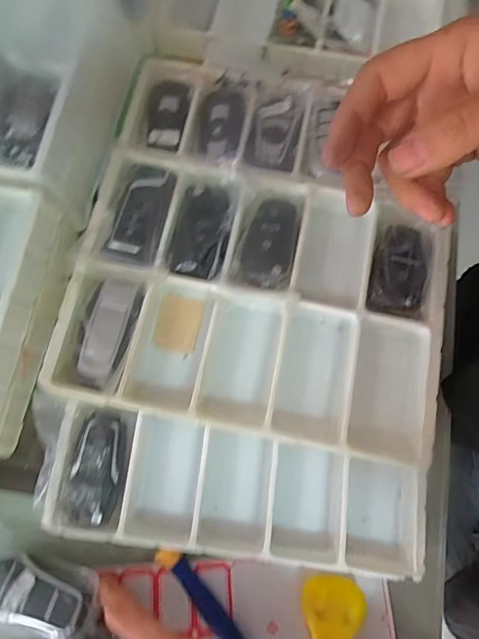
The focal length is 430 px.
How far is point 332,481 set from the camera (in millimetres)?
295

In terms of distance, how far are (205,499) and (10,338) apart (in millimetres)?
166

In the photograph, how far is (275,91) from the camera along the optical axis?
1.133ft

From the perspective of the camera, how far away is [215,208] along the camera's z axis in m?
0.299

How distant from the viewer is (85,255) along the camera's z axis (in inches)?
11.07

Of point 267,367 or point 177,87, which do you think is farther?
point 177,87

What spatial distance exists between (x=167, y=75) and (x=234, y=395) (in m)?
0.269

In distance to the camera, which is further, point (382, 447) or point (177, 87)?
point (177, 87)

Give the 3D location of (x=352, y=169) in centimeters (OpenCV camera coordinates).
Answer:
(5.2, -7.0, 19.8)

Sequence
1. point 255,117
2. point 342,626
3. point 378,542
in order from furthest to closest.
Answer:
1. point 255,117
2. point 378,542
3. point 342,626

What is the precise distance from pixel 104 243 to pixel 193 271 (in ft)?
0.205

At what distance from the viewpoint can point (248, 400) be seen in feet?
0.917

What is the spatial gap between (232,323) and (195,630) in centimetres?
19.6

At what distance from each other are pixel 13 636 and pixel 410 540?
248 mm

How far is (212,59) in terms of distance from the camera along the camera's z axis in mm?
347

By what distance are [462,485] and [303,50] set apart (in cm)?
37.3

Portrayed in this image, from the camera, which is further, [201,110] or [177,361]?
[201,110]

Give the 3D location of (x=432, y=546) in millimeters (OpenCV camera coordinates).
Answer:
(129, 151, 284)

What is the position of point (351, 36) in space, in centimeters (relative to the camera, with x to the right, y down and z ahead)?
(9.1, -23.1, 34.9)

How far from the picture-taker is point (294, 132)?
0.336m

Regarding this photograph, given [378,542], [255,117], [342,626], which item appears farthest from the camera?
[255,117]

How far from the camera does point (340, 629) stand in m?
0.256

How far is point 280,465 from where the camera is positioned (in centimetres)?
30.0
